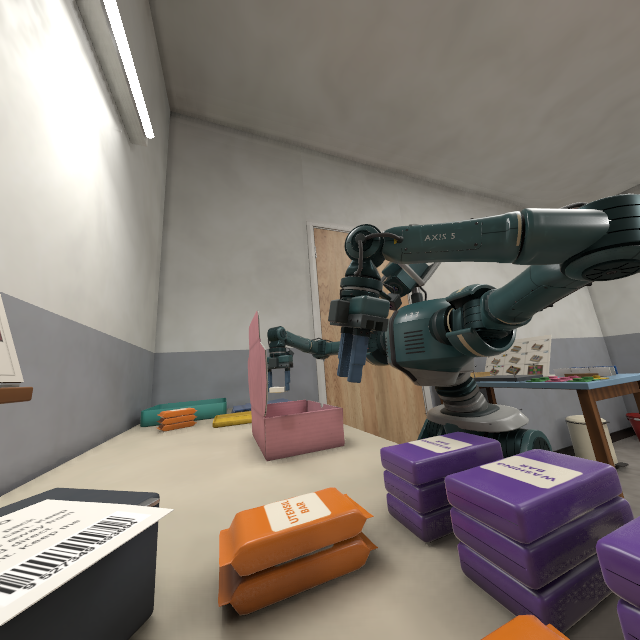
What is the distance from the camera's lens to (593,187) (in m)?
2.719

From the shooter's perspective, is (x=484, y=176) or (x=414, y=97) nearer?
(x=414, y=97)

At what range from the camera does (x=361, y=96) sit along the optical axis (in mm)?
1636

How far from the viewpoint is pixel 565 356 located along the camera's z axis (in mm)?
2605

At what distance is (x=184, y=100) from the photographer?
1580 mm

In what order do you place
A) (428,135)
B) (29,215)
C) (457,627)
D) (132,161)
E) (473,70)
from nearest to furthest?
(457,627), (29,215), (132,161), (473,70), (428,135)

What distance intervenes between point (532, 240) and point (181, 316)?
150.2 centimetres

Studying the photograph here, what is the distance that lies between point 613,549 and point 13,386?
0.443 meters

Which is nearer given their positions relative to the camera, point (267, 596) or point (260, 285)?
point (267, 596)

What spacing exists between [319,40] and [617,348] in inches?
165.63

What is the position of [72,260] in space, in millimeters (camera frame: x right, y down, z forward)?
(-594, -143, 592)

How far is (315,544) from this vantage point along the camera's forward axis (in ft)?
0.603

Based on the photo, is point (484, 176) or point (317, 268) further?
point (484, 176)

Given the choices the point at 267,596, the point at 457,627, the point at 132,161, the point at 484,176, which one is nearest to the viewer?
the point at 457,627

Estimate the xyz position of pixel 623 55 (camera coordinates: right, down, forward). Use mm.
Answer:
(1872, -1631, 1520)

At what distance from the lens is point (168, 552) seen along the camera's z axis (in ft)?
0.749

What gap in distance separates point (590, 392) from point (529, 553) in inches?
58.03

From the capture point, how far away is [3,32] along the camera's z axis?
40.4 cm

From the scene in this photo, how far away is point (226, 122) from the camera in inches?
68.31

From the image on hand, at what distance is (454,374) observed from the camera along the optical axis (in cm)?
70.9

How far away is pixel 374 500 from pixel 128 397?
103.8 centimetres

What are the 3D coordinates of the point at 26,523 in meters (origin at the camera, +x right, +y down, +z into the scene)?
(-0.178, 0.124, 0.150)

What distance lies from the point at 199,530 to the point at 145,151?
148.3 centimetres
